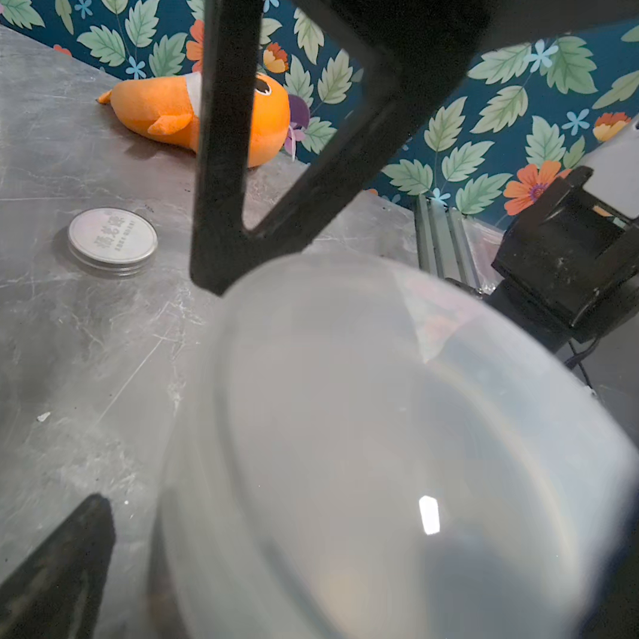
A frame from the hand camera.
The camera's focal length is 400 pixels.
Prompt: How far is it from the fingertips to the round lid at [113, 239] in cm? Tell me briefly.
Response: Roughly 26.3cm.

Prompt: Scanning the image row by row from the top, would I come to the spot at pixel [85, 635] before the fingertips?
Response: No.

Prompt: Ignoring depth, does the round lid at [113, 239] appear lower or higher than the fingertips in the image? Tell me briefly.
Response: The round lid at [113, 239] is higher in the image.

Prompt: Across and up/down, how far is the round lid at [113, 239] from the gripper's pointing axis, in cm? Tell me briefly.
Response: It's 12.3cm left and 2.3cm down in the gripper's frame.

